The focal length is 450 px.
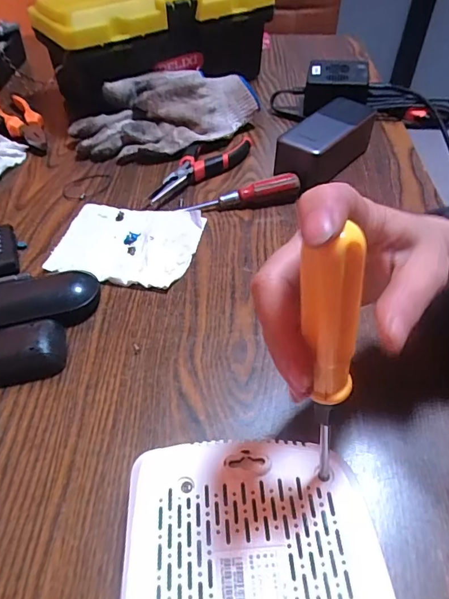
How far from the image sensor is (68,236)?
42.0cm

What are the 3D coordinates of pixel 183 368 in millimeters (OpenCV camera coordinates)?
(-31, 52, 333)

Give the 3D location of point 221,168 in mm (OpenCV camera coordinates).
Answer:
(-3, -145, 492)

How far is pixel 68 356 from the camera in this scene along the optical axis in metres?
0.336

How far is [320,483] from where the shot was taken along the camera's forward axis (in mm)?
243

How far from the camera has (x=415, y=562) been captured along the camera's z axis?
253 mm

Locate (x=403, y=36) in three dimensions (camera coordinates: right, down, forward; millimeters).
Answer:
(744, -1096, 1867)

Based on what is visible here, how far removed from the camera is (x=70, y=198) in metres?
0.464

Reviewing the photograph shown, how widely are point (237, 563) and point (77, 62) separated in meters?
0.500

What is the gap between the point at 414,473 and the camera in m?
0.287

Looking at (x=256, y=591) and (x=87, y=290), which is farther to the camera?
(x=87, y=290)

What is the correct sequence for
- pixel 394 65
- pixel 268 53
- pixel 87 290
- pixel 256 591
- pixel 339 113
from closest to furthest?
pixel 256 591
pixel 87 290
pixel 339 113
pixel 268 53
pixel 394 65

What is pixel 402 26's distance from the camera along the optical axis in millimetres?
1830

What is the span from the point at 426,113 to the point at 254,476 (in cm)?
52.1

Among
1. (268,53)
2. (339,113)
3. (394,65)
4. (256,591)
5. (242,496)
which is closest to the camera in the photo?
(256,591)

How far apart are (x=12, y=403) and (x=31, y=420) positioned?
2.3cm

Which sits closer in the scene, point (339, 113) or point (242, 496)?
point (242, 496)

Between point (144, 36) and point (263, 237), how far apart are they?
28.9 cm

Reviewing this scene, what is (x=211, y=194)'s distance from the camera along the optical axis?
480 mm

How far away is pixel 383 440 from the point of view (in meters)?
0.301

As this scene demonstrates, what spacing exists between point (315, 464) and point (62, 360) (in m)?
0.191

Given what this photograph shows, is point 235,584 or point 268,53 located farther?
point 268,53

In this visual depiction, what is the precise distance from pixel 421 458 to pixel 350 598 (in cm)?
11.6
